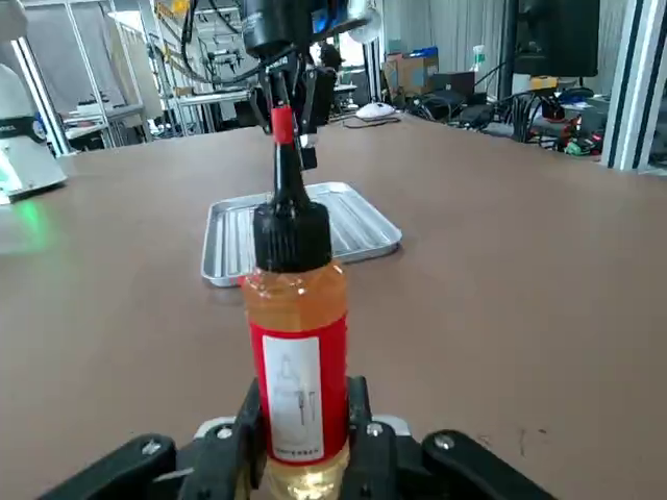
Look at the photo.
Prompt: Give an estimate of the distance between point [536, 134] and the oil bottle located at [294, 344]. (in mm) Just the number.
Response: 865

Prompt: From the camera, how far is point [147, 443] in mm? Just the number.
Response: 106

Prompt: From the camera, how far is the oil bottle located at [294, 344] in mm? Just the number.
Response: 110

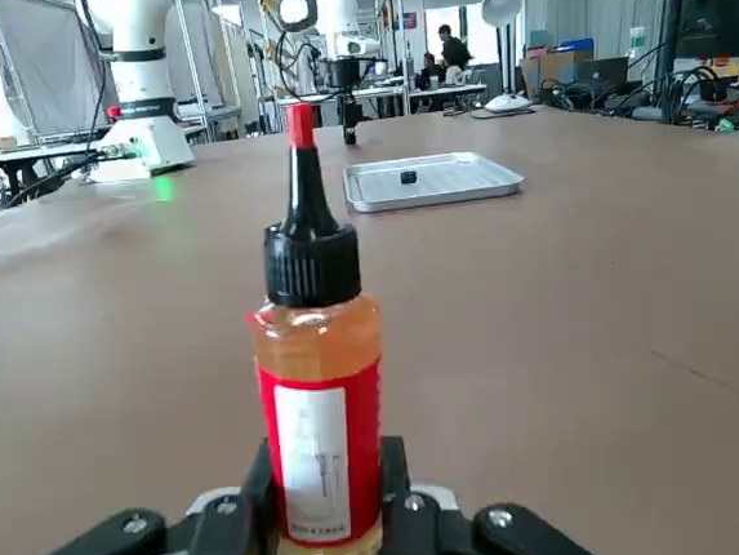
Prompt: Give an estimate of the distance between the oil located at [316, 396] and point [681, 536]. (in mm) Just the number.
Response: 122

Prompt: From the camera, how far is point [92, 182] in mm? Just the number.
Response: 1063

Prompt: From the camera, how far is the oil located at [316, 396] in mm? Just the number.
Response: 112

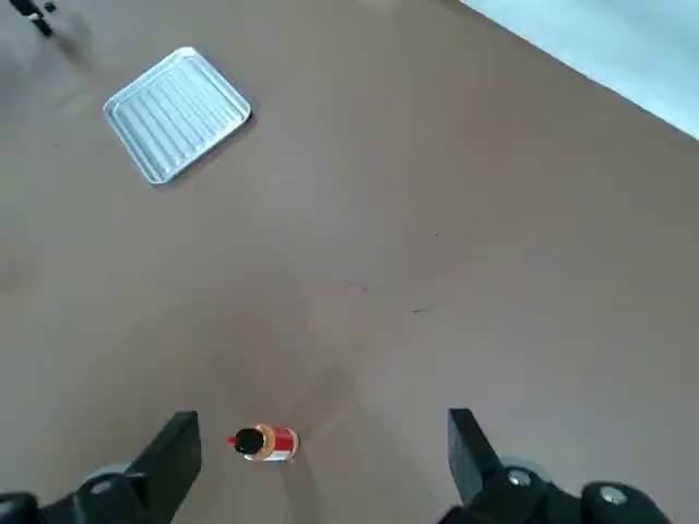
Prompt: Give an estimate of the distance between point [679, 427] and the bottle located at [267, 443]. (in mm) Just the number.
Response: 380

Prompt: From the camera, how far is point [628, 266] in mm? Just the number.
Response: 454

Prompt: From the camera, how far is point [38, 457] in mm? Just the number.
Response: 525

